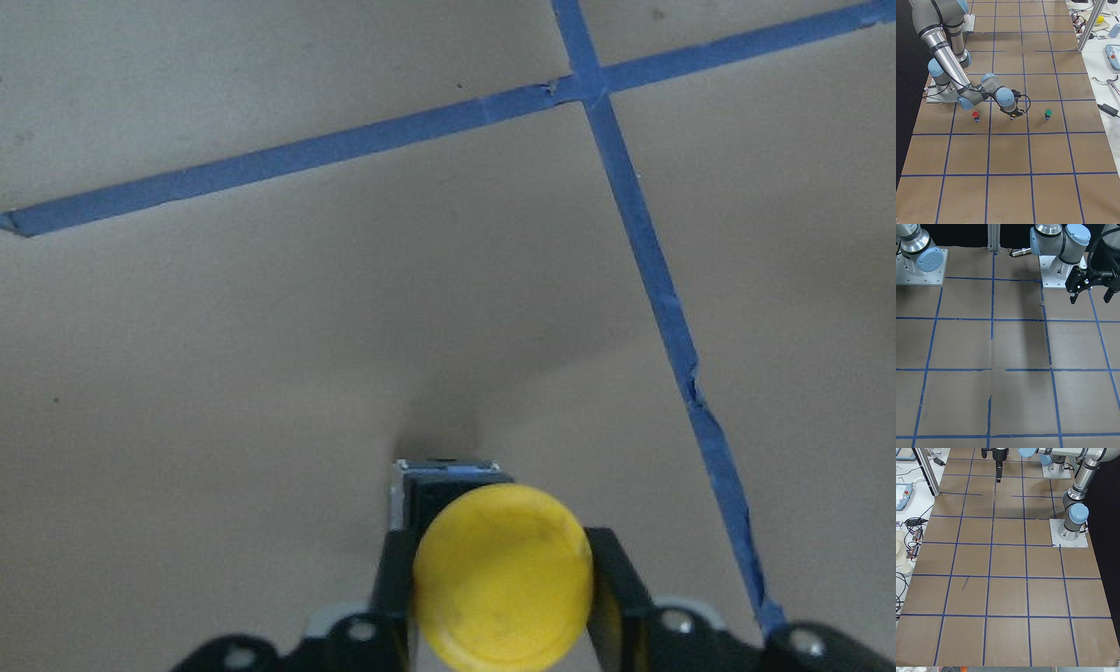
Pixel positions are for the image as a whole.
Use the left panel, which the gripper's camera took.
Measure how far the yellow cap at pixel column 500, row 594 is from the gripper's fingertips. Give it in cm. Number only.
2.7
